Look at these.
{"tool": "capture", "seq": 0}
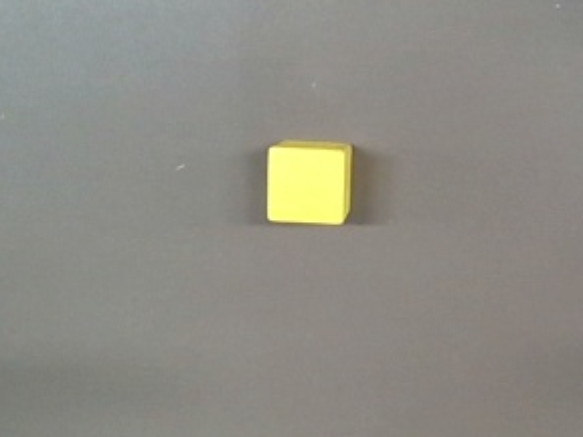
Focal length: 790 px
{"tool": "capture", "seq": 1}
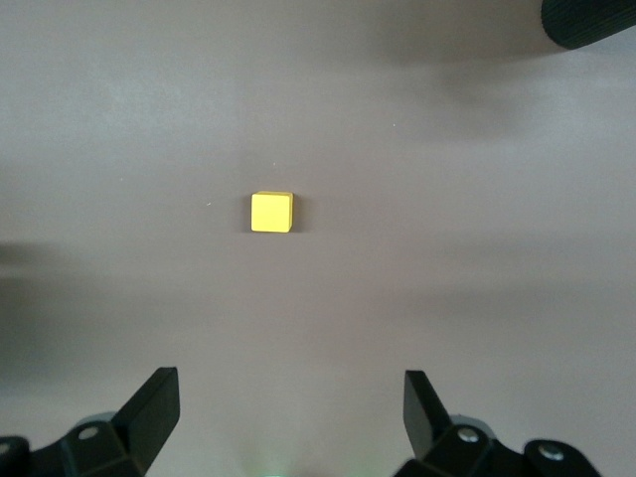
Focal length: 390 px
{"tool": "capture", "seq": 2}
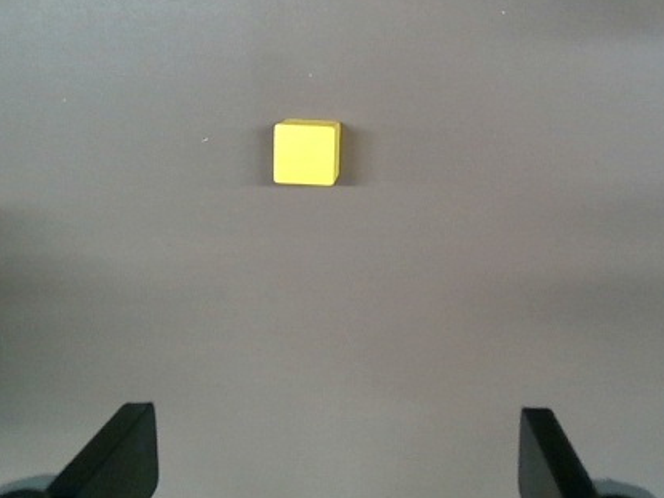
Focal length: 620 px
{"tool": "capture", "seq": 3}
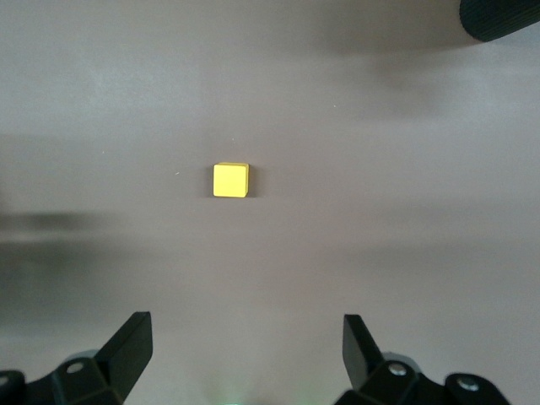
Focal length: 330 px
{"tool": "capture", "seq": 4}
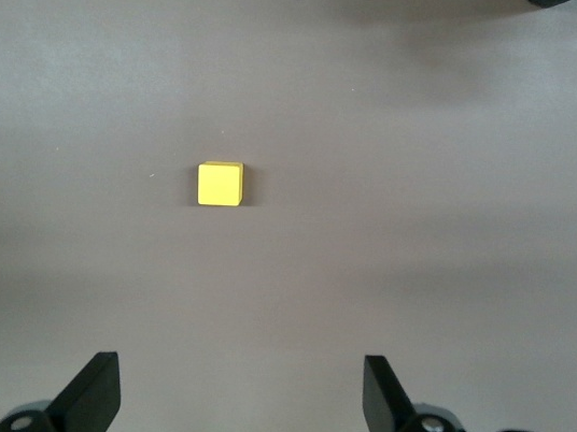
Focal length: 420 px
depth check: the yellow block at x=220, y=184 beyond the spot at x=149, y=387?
No
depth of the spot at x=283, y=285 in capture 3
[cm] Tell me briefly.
Maybe 60.0 cm.
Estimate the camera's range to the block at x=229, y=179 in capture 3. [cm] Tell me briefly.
51.2 cm, roughly.
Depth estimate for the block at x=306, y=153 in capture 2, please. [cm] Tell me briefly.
Approximately 51.1 cm.
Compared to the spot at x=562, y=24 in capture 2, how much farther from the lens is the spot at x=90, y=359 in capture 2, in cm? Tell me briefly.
Depth difference is 14.1 cm.
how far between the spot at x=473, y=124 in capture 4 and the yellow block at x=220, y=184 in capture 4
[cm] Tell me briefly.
Roughly 33.4 cm.
